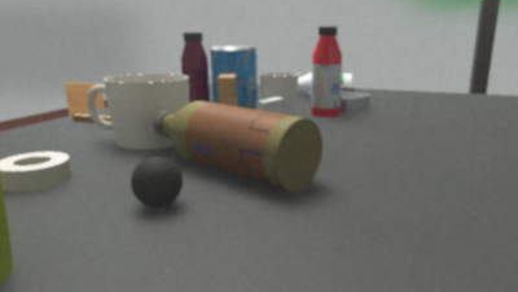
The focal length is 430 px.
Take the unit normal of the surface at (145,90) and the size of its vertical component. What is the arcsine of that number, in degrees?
1

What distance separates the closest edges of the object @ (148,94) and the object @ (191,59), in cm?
11.1

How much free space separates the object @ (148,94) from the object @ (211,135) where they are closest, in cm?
0.7

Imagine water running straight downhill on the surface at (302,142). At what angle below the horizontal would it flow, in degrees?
90

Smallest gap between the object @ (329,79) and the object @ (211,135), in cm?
25.6

